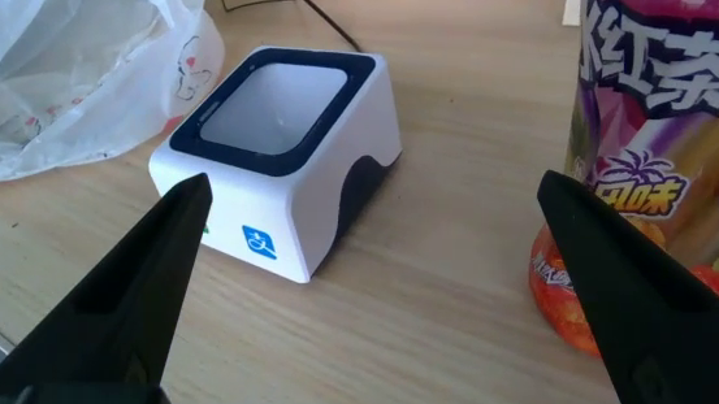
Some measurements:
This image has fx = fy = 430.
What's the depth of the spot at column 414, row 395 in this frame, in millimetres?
It's about 161mm away.
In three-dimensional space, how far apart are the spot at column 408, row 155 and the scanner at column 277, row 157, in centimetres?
About 10.1cm.
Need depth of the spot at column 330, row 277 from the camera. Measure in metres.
Its depth is about 0.208m.
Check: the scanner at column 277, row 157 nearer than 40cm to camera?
Yes
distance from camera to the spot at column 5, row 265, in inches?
Its depth is about 9.4in.
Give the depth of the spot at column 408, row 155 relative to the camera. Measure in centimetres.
Around 26.3cm.
